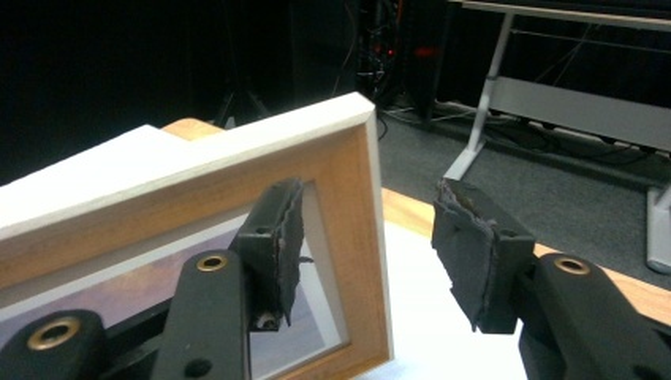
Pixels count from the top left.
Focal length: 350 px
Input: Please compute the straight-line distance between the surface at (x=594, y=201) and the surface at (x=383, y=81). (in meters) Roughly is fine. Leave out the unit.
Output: 1.2
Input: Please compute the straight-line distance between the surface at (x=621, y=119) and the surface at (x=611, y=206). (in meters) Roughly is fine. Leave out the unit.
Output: 0.4
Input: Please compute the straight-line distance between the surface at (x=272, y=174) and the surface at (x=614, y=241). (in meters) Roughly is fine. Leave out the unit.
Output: 1.6
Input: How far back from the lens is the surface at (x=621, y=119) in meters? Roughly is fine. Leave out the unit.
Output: 1.3
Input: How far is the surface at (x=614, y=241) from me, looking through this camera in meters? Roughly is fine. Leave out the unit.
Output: 1.3
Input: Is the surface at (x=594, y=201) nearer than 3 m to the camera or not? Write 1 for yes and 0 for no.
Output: 1
